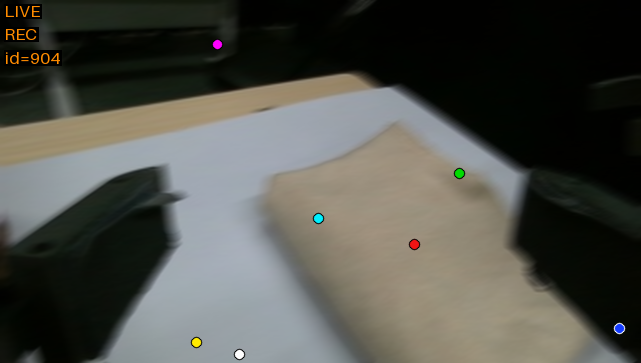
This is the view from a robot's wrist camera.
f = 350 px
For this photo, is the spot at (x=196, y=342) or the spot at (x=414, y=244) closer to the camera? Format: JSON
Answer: {"value": "spot at (x=196, y=342)"}
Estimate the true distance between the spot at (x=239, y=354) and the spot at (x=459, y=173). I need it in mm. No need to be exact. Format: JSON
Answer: {"value_mm": 273}
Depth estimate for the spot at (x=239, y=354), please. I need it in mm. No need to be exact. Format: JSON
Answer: {"value_mm": 251}
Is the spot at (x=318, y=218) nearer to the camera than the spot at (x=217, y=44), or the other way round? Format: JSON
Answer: {"value": "spot at (x=318, y=218)"}
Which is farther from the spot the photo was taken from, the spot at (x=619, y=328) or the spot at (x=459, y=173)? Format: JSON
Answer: {"value": "spot at (x=459, y=173)"}
